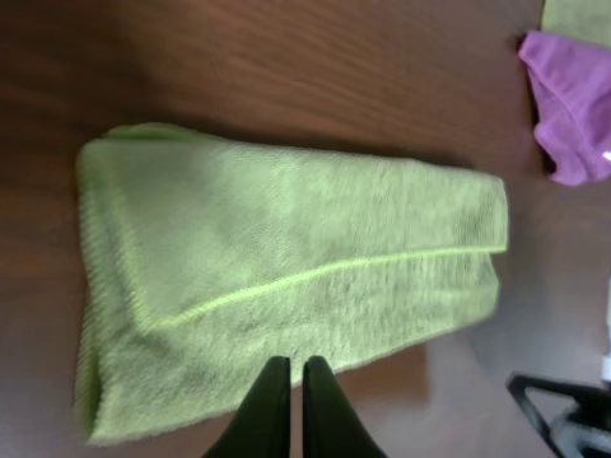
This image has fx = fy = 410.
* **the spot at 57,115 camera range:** 0.14 metres
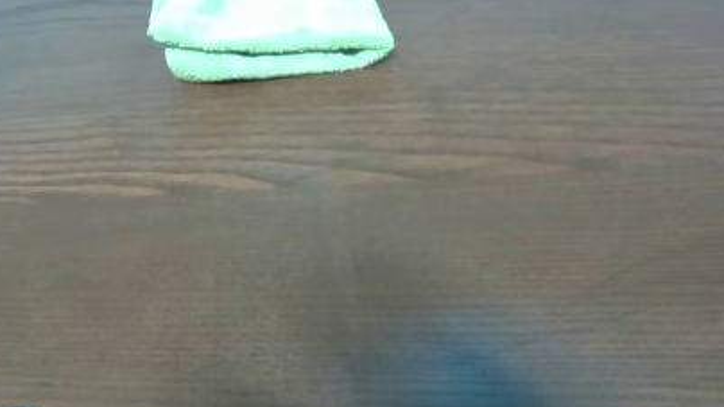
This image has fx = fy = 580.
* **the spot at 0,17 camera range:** 0.47 metres
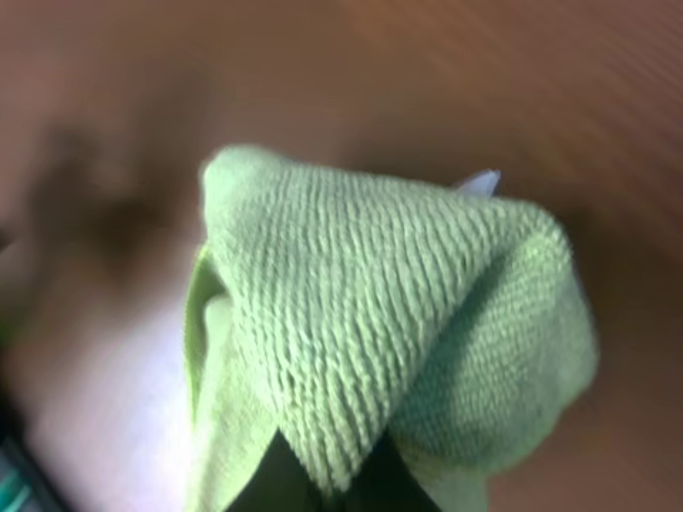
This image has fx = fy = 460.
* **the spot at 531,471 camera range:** 0.27 metres
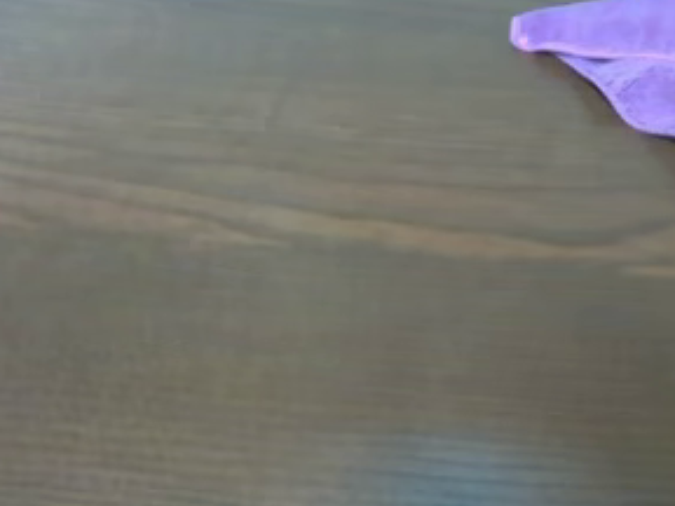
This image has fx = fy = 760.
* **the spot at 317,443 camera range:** 0.26 metres
